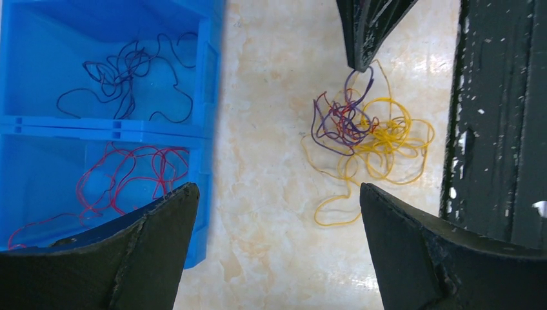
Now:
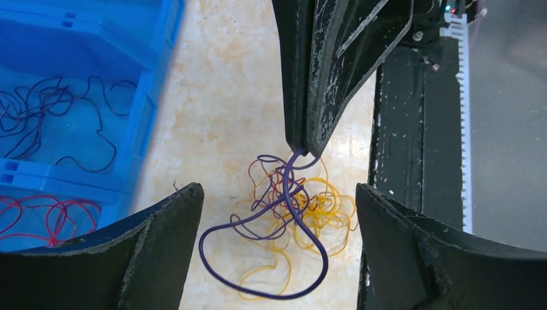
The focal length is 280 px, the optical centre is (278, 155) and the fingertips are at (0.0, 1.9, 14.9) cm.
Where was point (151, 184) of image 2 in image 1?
[227, 128]
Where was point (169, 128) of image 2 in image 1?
[234, 72]
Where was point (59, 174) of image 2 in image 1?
[151, 127]
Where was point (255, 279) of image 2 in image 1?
[330, 207]
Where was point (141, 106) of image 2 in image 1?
[205, 55]
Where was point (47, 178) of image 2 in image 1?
[143, 132]
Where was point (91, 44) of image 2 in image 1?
[152, 2]
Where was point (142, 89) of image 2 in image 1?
[203, 38]
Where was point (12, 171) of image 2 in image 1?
[118, 129]
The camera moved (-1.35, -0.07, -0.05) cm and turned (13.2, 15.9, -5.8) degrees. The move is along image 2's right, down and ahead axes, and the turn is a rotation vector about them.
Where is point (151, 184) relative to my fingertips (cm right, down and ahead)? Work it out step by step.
In image 1: (227, 128)
Lens distortion: small
Without the rotation = (227, 128) rotated by (-13.2, -15.9, 5.8) degrees = (140, 184)
Parallax in x = 140 - 151 = -11 px
Pixels from centre = 140 - 278 = -138 px
Depth = (focal length × move right - pixels from centre × move ahead) / parallax = (280 × (-1.35) - (-138) × (-0.05)) / (-11) = (-378 - 6.9) / (-11) = -384.9 / (-11) = 35.0 cm
Right of the camera = (x - centre x) × depth / focal length = (151 - 278) × 35.0 / 280 = -15.9 cm
Down from the camera = (y - centre y) × depth / focal length = (184 - 155) × 35.0 / 280 = 3.6 cm
Offset = (right, down, depth) - fingertips = (-15.9, 3.6, 35.0) - (0.0, 1.9, 14.9) = (-15.9, 1.7, 20.1) cm
Between the fingers? no
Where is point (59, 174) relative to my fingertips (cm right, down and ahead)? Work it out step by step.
In image 1: (151, 127)
Lens distortion: small, but the parallax is too slight for a reliable depth
Depth ≈ 23.7 cm
Right of the camera ≈ -18.9 cm
Down from the camera ≈ 1.6 cm
Offset = (right, down, depth) - fingertips = (-18.9, 1.6, 23.7) - (0.0, 1.9, 14.9) = (-18.9, -0.3, 8.8) cm
Between the fingers? no
